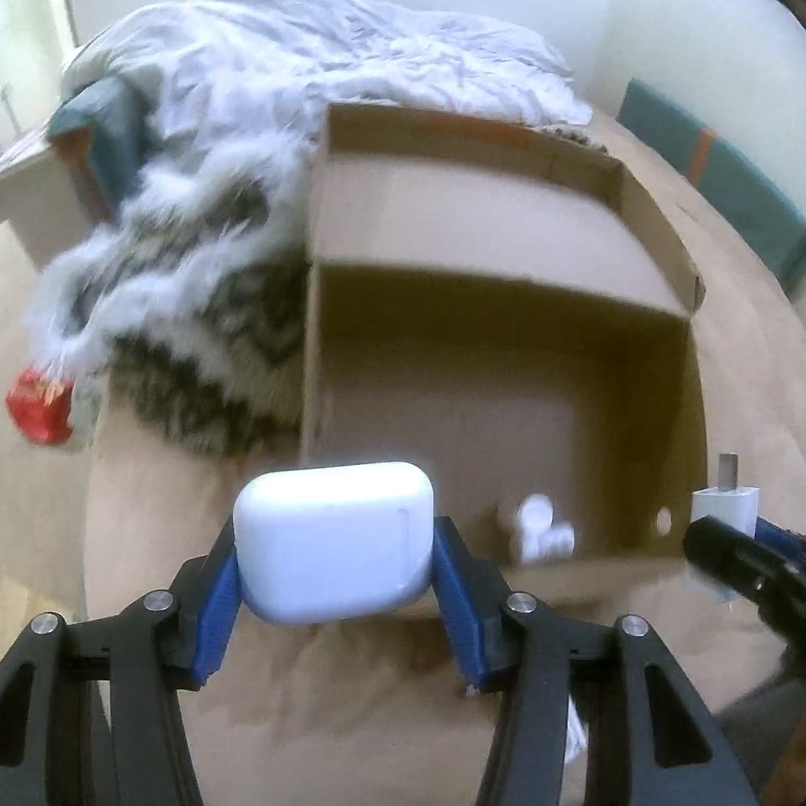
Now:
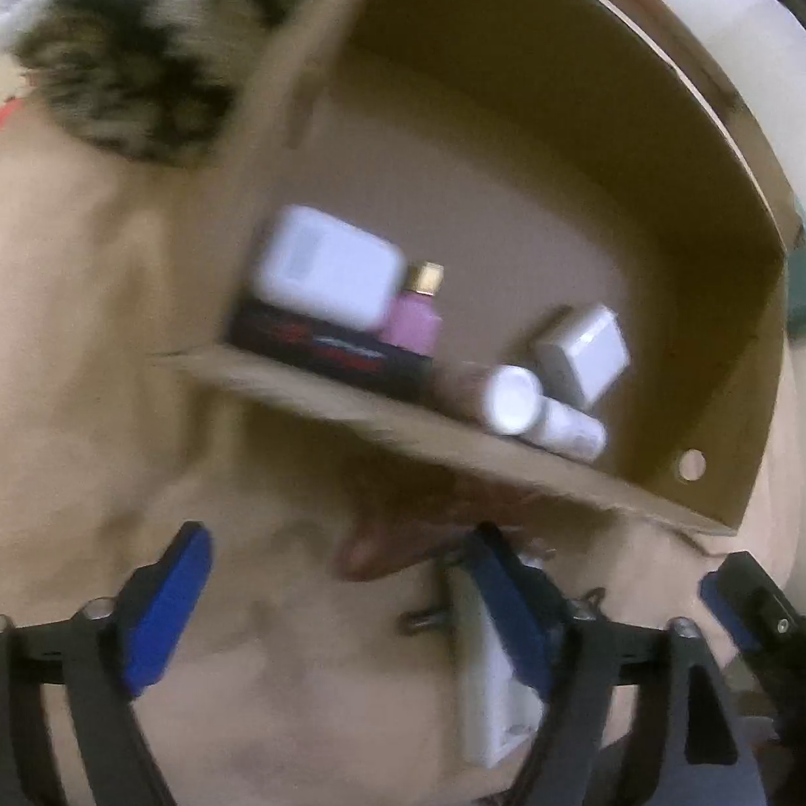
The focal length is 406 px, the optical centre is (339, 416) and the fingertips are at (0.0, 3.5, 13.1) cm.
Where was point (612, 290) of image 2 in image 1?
[560, 422]
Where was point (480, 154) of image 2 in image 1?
[438, 382]
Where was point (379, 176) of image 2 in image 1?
[376, 432]
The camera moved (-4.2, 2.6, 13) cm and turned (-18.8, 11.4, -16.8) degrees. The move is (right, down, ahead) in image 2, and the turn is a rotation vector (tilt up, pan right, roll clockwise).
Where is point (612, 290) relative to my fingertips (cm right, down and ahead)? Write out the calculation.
Same point in image 1: (560, 422)
Lens distortion: too large to triangulate
Depth by eye: about 20.1 cm
Right of the camera: about 17.0 cm
Down from the camera: about -7.8 cm
Offset = (right, down, depth) - fingertips = (17.0, -7.8, 20.1) - (0.0, 3.5, 13.1) = (17.0, -11.3, 7.0) cm
Would closing now pinch that exact spot? no
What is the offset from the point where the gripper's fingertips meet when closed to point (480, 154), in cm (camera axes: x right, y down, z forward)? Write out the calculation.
Same point in image 1: (438, 382)
Lens distortion: too large to triangulate
Depth by eye: about 17.0 cm
Right of the camera: about 7.3 cm
Down from the camera: about -13.7 cm
Offset = (right, down, depth) - fingertips = (7.3, -13.7, 17.0) - (0.0, 3.5, 13.1) = (7.3, -17.2, 3.9) cm
Would closing now pinch that exact spot? no
